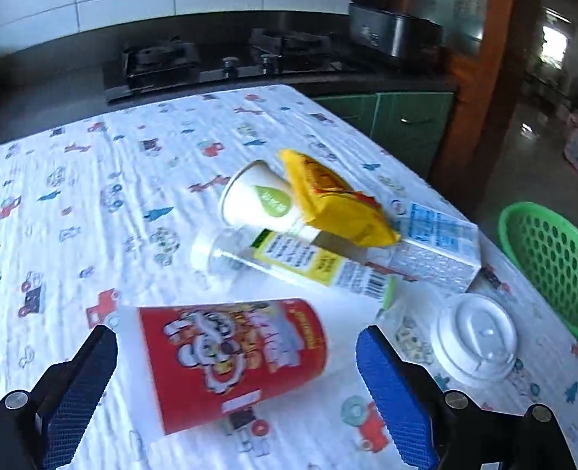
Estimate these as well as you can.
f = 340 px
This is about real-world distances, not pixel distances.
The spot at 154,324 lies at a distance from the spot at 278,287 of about 140 mm.
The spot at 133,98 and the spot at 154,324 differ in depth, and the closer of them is the spot at 154,324.
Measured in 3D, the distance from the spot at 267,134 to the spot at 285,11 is 913 mm.
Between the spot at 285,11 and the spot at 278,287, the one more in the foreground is the spot at 278,287.
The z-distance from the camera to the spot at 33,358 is 196 mm.
